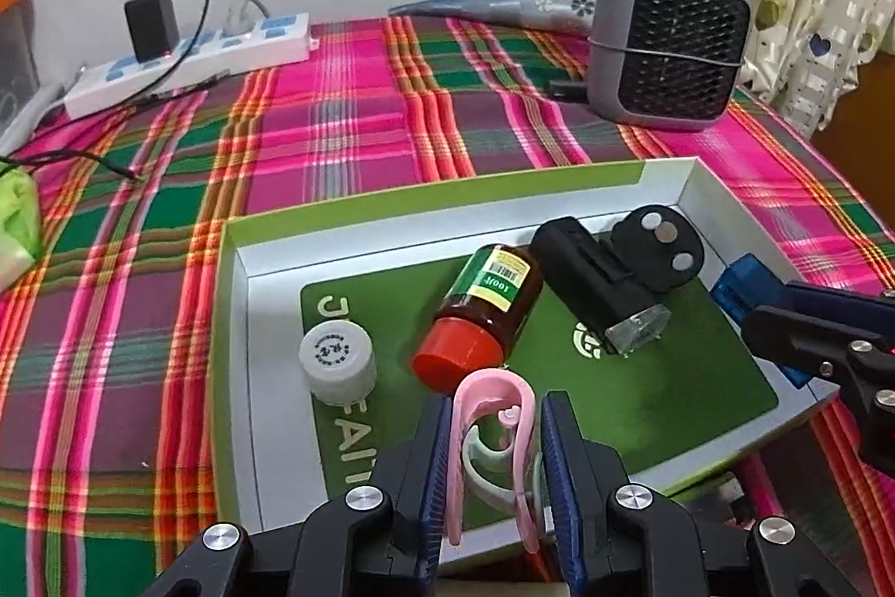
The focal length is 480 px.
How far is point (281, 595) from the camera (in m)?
0.06
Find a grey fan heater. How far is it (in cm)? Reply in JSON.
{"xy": [671, 38], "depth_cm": 26.4}
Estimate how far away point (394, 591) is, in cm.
6.6
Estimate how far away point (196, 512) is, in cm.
12.9
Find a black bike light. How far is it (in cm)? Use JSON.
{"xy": [598, 285], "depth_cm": 18.8}
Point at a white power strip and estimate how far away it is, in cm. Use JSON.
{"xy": [186, 65], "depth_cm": 31.9}
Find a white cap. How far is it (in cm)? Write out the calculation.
Location: (338, 358)
Endpoints: (326, 320), (351, 407)
Span in pixels = √((351 - 326)² + (407 - 320)²) = 91 px
True span ≈ 3.2 cm
Depth = focal length × true span / span in pixels = 480 × 3.2 / 91 = 16.9 cm
